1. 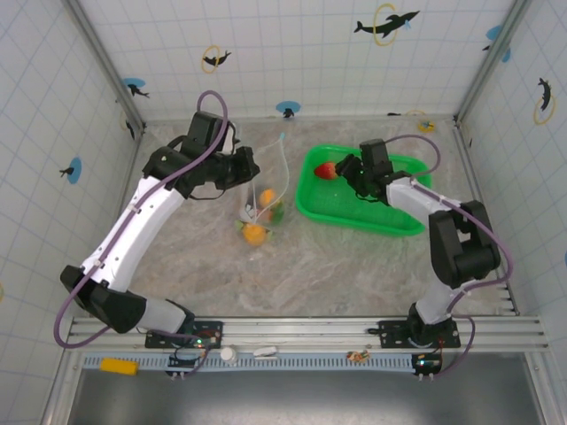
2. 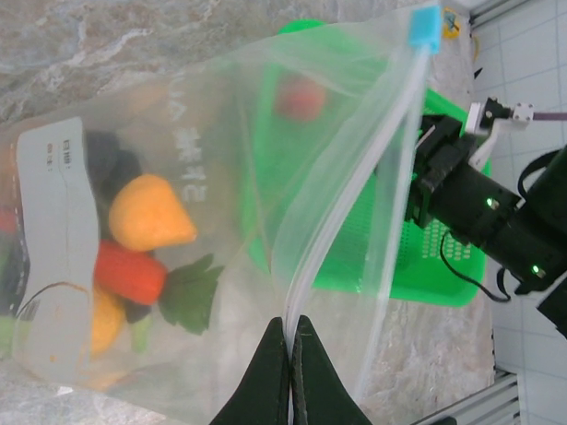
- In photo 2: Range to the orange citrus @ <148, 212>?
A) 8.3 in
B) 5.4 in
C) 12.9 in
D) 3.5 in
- C
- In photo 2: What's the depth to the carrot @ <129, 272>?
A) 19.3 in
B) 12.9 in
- B
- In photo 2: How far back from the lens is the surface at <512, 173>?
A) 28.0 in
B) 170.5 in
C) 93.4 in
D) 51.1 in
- A
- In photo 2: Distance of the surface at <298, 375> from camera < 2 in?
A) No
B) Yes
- A
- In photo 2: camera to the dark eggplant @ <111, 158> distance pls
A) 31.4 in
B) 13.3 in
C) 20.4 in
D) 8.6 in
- B
